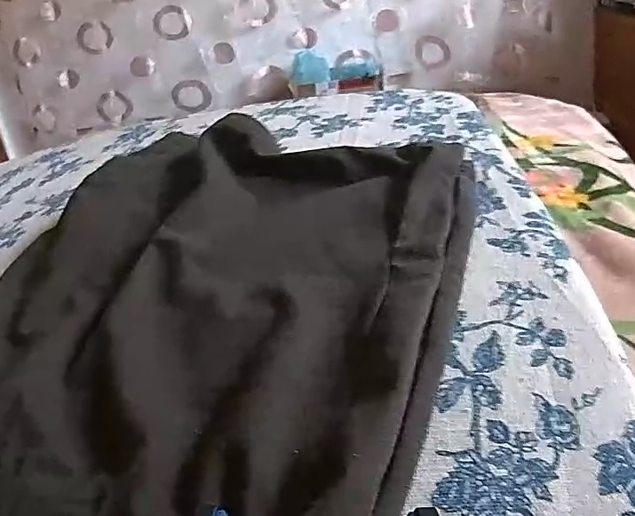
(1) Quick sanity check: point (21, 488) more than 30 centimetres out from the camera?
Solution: no
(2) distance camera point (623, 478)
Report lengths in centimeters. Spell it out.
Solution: fourteen centimetres
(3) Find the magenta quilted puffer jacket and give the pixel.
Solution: not in this picture
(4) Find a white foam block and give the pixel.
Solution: can't see any white foam block
